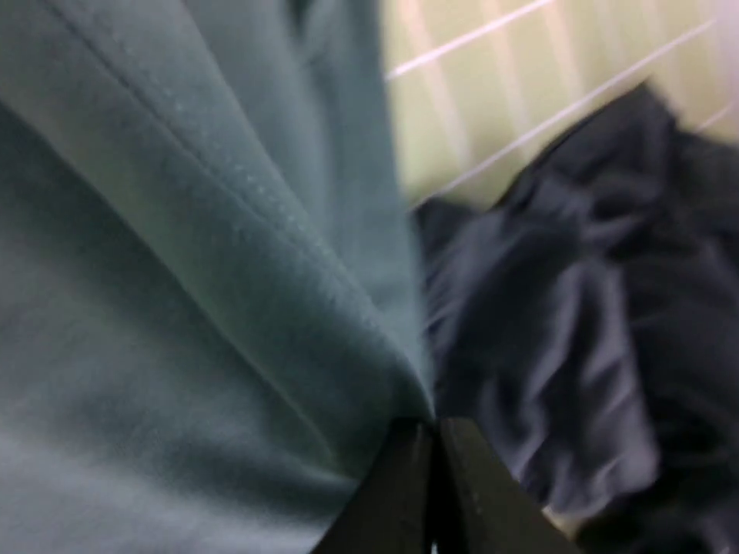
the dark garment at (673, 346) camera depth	26.1 cm
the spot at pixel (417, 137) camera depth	28.7 cm
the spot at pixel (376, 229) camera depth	24.7 cm
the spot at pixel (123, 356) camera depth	18.1 cm
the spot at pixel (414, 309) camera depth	24.7 cm
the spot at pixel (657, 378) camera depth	26.8 cm
